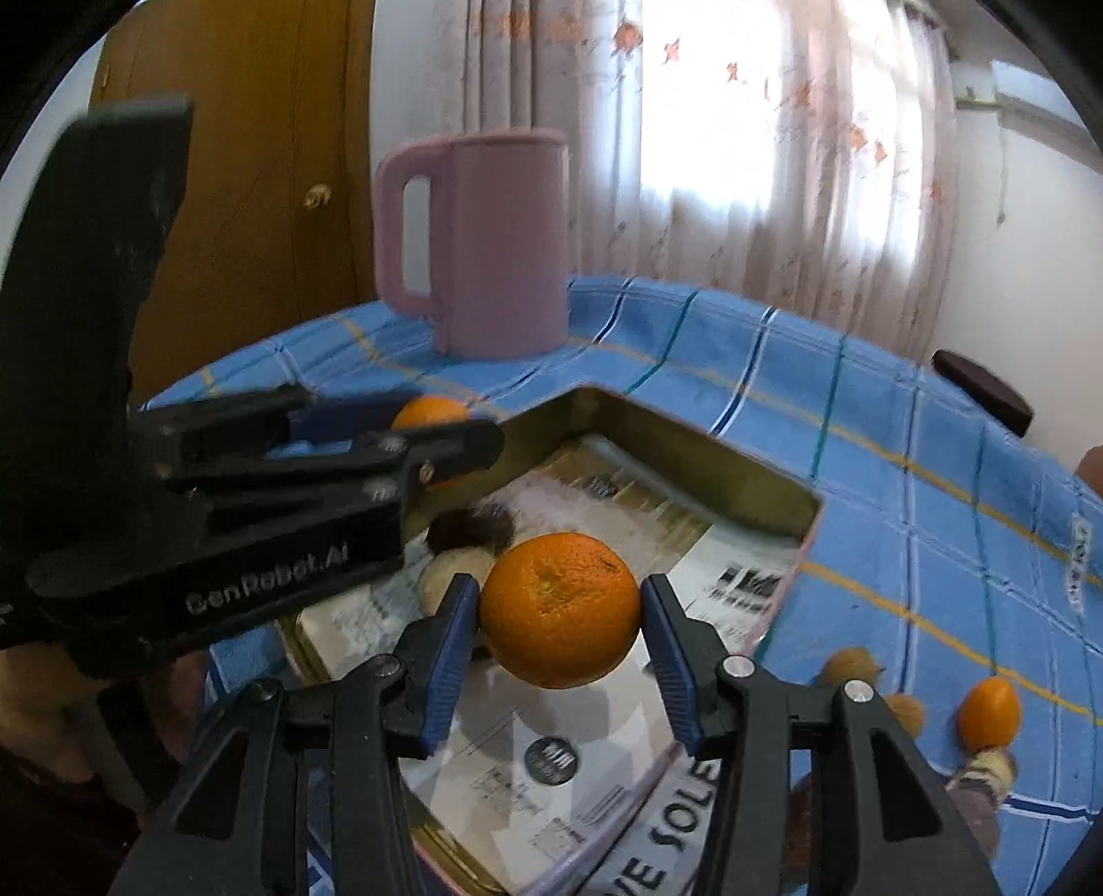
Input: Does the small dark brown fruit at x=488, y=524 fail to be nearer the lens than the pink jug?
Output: no
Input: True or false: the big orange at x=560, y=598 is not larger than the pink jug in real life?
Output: true
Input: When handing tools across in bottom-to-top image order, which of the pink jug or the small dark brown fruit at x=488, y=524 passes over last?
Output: the pink jug
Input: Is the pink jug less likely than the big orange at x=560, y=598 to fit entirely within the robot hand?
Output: yes
